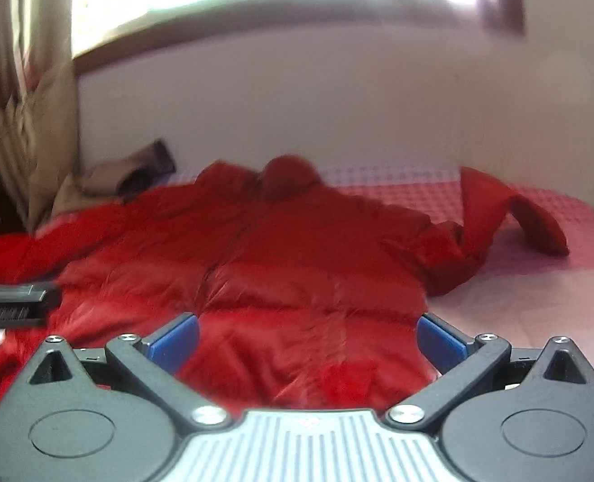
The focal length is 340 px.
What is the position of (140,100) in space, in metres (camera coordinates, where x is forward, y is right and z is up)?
(0.750, -0.414, 0.366)

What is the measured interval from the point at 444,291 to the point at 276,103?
1.730 feet

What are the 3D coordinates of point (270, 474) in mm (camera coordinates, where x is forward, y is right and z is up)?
(40, -4, -34)

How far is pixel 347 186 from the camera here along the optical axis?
624mm

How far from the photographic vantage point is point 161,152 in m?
0.763

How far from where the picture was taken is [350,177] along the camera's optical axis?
2.144 feet

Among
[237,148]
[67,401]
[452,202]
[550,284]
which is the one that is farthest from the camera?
[237,148]

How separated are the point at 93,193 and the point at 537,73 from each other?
1008 millimetres

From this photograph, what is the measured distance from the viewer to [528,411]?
0.148ft

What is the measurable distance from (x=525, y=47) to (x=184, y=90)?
0.749 meters

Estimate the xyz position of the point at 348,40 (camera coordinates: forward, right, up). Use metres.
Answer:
(0.565, 0.096, 0.394)

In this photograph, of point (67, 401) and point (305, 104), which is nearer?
point (67, 401)

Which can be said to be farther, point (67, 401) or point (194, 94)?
point (194, 94)

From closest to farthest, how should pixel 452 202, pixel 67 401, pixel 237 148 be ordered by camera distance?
1. pixel 67 401
2. pixel 452 202
3. pixel 237 148

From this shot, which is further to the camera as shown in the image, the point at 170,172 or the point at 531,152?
the point at 170,172

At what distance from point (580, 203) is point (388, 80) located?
47.2cm

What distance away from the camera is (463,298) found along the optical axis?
333 mm

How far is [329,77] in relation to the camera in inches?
24.27

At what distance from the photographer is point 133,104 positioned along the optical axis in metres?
0.758

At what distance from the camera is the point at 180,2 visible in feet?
2.147

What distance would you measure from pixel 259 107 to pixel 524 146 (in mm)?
573

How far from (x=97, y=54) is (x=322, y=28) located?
0.630 meters

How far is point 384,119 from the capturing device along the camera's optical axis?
625mm
